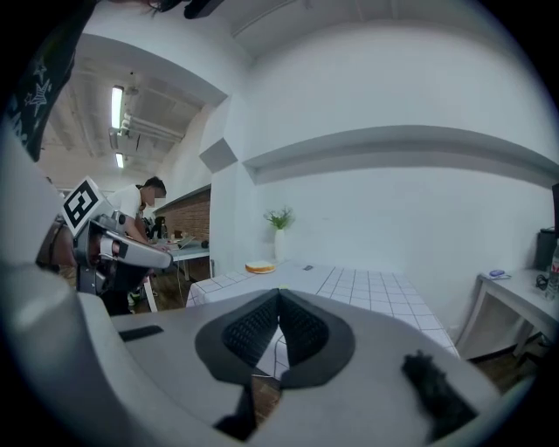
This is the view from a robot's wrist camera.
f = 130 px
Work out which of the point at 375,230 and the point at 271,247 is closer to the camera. The point at 375,230.
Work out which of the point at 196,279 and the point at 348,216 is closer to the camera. The point at 348,216.
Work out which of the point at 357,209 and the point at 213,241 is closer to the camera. The point at 357,209.
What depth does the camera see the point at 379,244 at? 54.5 centimetres.
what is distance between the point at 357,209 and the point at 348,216 5.9 centimetres.
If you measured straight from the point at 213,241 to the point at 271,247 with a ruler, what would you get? 44.9 centimetres.
